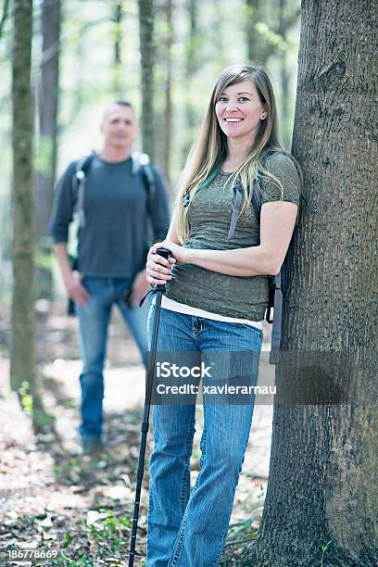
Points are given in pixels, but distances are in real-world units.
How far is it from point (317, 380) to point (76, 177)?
5.38 metres

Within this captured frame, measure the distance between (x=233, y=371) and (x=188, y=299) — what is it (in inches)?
16.5

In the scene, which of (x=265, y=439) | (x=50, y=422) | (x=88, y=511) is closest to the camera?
(x=88, y=511)

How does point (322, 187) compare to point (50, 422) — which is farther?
point (50, 422)

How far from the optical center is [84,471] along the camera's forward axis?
1023cm

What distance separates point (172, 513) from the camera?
248 inches

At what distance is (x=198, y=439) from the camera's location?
1113 cm

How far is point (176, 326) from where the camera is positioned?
6.21 m

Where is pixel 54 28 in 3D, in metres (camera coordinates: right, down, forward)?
(-2.66, -5.04, 25.64)

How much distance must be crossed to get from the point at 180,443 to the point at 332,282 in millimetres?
1070

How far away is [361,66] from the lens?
6094mm

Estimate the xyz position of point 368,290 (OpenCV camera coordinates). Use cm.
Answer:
(85, 3, 614)

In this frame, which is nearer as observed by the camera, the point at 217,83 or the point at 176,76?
the point at 217,83

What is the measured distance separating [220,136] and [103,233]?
4652mm

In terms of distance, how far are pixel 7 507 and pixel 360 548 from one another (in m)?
2.91

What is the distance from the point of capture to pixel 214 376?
19.6 feet

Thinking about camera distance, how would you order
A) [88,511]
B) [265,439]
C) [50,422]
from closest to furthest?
1. [88,511]
2. [265,439]
3. [50,422]

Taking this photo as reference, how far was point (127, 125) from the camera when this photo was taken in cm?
1117

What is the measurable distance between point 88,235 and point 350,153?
5.39m

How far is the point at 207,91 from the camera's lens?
1300 inches

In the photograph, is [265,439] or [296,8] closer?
[265,439]

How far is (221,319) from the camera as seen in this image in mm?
5965

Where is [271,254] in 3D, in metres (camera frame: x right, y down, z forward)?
(0.38, -0.13, 5.90)
